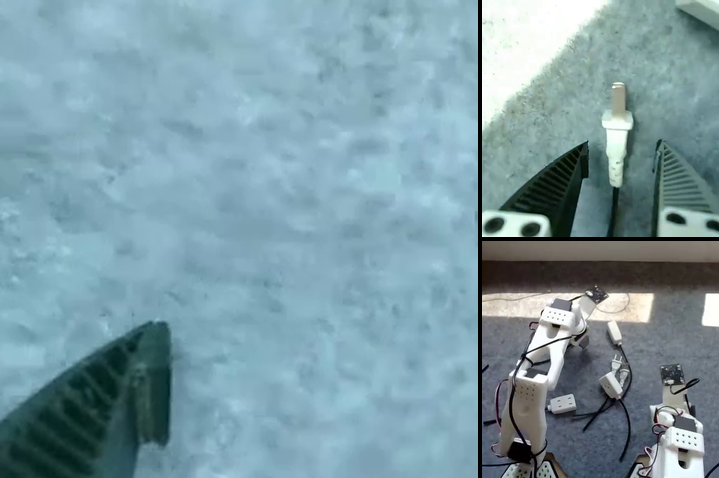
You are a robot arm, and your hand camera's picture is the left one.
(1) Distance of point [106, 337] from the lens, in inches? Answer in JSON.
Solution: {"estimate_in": 5}
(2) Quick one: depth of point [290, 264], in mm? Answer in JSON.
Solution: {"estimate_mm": 123}
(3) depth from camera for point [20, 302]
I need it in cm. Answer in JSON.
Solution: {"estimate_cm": 12}
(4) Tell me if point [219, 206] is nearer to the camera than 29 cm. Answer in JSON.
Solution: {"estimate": true}
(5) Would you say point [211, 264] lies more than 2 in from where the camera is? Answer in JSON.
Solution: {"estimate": true}
